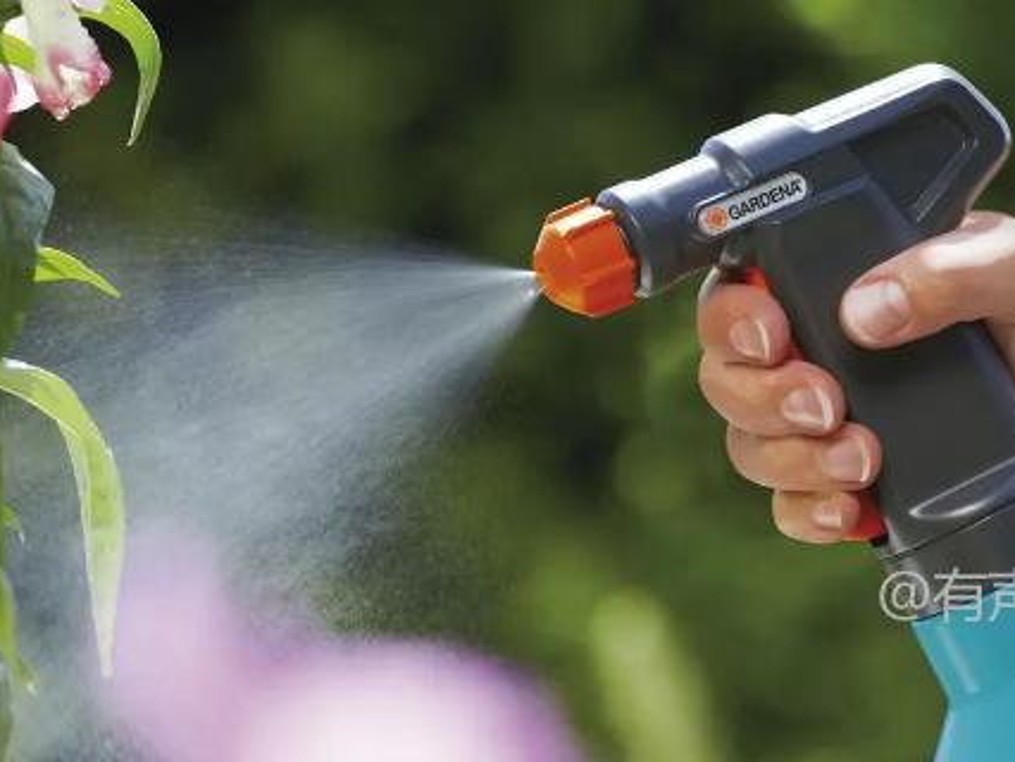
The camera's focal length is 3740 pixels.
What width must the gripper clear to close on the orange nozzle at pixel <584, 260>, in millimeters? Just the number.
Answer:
32
